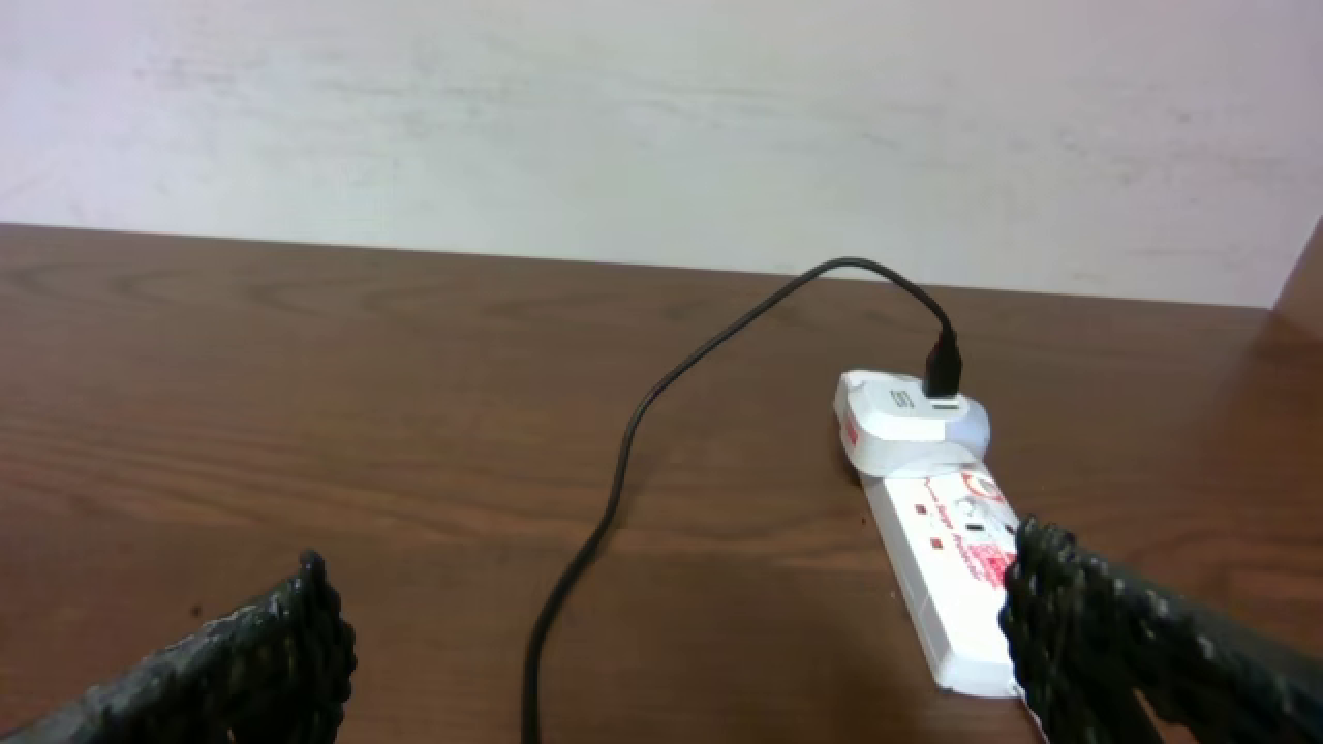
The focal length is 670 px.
### Quick one: depth of the white adapter?
32.3 cm

### The white adapter width?
5.9 cm

### How long is the white adapter in reality?
15.1 cm

